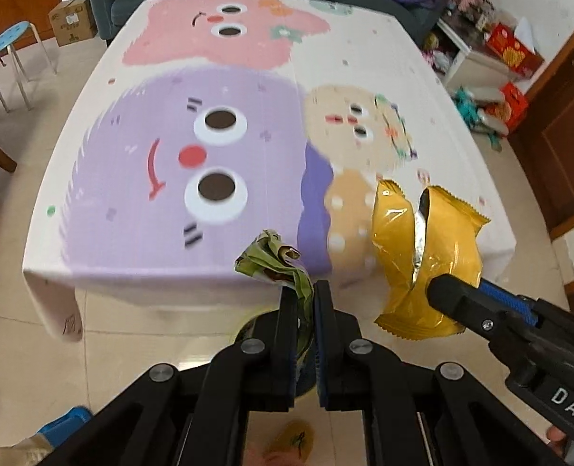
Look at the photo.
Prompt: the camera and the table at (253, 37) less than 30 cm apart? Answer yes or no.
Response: no

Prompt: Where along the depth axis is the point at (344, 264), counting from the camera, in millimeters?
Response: about 289 mm

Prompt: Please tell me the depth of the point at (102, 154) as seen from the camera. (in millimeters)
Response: about 299 mm

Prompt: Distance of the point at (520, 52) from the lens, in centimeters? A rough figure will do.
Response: about 108 cm

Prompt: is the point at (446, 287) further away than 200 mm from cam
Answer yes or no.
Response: no

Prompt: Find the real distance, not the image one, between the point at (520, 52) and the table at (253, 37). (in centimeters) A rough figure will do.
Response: about 176 cm

